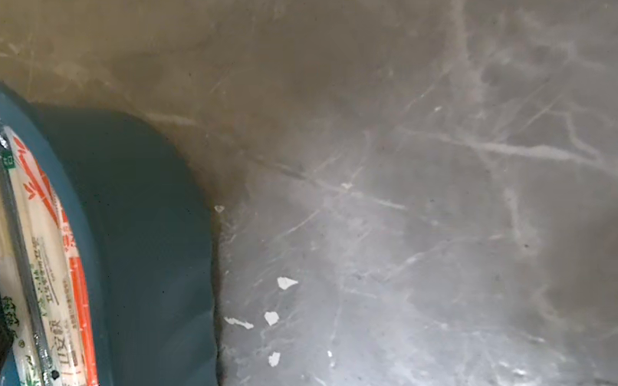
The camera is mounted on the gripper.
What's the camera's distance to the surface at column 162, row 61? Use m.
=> Around 0.169 m
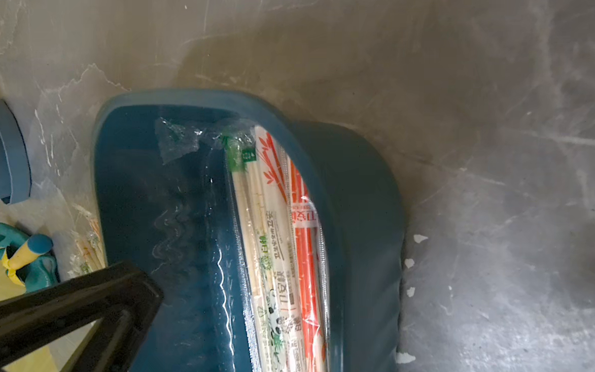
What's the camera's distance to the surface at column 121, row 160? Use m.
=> Around 0.198 m
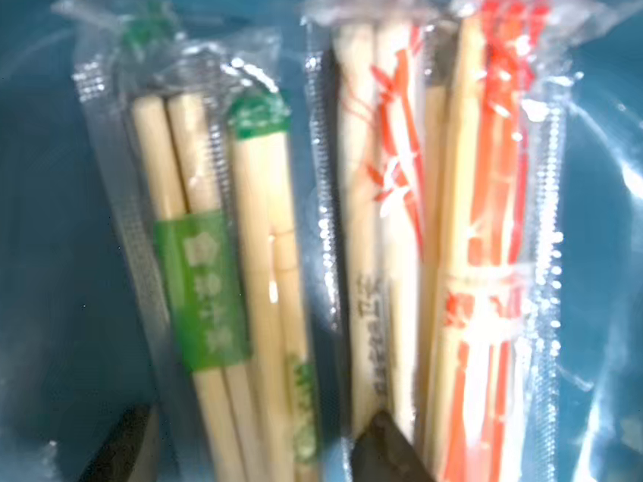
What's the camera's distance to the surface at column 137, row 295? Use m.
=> Around 0.091 m
